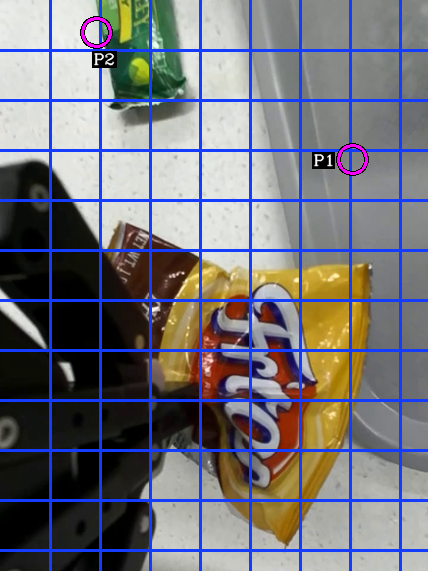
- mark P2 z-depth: 11.3 inches.
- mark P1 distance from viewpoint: 8.8 inches.
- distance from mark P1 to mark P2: 7.2 inches.
